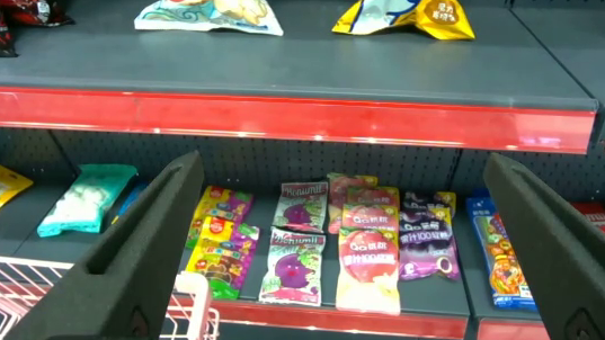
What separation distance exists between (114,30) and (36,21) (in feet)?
0.343

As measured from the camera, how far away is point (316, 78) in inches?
14.72

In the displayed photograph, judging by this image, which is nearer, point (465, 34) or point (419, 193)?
point (465, 34)

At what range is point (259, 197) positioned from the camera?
2.632 feet

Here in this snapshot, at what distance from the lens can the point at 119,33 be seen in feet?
1.601

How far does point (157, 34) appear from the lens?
48.3cm

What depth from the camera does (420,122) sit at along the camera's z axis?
345 millimetres

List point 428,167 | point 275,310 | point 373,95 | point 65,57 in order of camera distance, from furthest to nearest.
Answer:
point 428,167 → point 275,310 → point 65,57 → point 373,95

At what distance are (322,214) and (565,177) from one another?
0.536 meters

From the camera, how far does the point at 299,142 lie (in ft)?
2.521

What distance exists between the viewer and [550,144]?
13.45 inches

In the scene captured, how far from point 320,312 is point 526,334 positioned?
0.358m

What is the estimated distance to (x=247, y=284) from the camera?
25.37 inches

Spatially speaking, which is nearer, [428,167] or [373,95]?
[373,95]

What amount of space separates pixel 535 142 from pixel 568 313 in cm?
31.0

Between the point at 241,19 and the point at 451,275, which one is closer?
the point at 241,19

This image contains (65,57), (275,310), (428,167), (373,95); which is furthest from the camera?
(428,167)

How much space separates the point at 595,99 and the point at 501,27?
0.197 m

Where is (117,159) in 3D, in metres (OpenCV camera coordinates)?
(-0.423, -0.024, 0.857)

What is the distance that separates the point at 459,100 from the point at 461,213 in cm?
48.2

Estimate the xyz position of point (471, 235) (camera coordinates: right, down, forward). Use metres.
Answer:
(0.337, 0.131, 0.713)

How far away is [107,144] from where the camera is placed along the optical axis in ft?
2.740

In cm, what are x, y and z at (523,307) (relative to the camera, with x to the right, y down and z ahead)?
(37.9, 23.7, 60.5)
